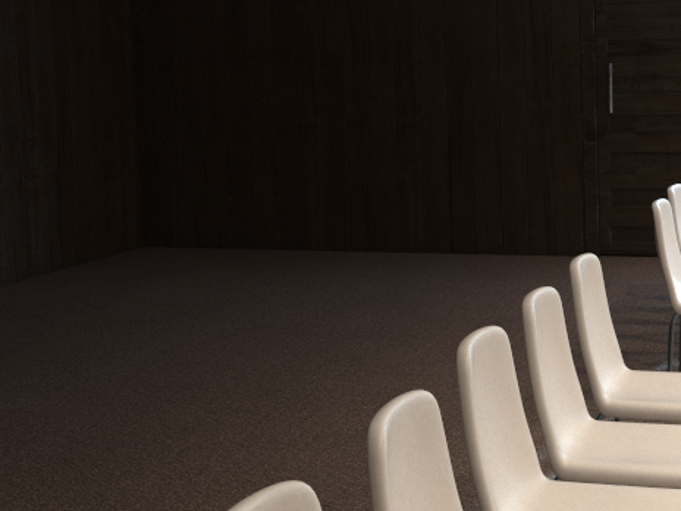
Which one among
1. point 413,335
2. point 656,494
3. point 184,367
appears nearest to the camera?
point 656,494

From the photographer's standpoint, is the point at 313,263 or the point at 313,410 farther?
the point at 313,263

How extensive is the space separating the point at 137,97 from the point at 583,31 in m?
3.90

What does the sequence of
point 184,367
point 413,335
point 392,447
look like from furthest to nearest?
1. point 413,335
2. point 184,367
3. point 392,447

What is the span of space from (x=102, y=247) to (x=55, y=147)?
102 centimetres

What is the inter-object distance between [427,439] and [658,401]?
5.12ft

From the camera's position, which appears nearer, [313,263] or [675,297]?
[675,297]

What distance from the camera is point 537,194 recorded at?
982cm

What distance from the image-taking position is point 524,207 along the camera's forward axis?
32.4 ft

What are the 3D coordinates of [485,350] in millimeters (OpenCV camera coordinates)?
(360, 233, 3205)

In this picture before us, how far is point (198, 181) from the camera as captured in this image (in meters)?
11.0

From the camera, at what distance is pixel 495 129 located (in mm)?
9872

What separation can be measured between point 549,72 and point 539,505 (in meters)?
6.79

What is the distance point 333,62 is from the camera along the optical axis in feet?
33.9

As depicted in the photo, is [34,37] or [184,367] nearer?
[184,367]

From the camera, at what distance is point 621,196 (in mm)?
9624

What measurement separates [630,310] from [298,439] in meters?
2.97

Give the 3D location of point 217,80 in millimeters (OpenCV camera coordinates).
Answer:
(-1014, -1463, 10760)

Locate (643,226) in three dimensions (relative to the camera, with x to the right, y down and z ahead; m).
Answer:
(2.29, -0.21, 9.60)

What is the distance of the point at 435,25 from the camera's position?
32.6 ft

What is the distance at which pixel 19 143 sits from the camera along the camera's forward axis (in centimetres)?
970

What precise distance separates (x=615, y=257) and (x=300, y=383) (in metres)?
4.01

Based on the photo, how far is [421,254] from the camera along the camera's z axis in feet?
33.5
